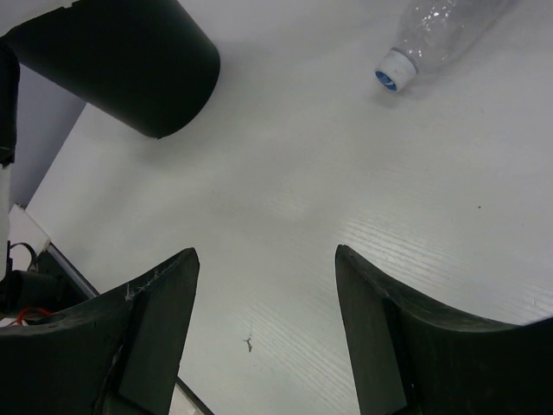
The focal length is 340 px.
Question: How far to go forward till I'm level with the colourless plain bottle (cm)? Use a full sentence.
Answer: The fingertips would draw even with the colourless plain bottle after a forward move of 21.3 centimeters.

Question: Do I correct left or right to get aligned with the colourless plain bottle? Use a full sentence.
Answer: Aligning the TCP with the colourless plain bottle requires a shift to the right.

